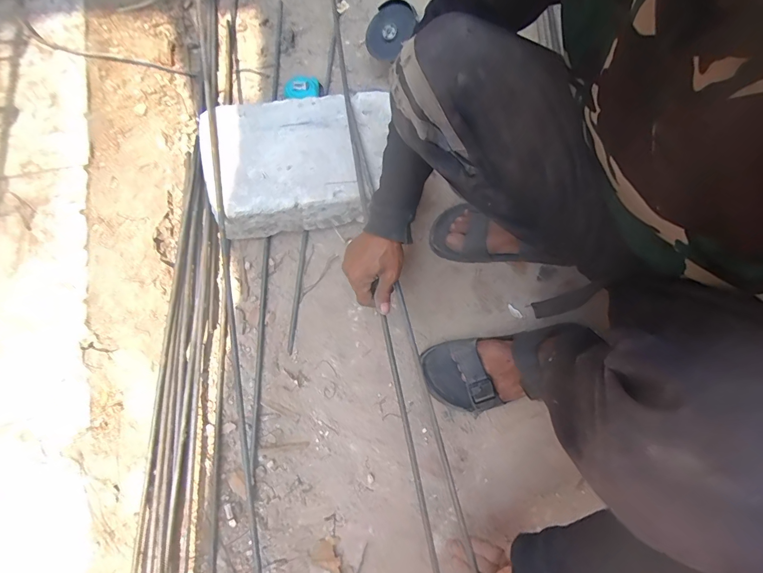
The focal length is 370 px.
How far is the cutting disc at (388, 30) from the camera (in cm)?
69.0
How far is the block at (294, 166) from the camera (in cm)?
61.5
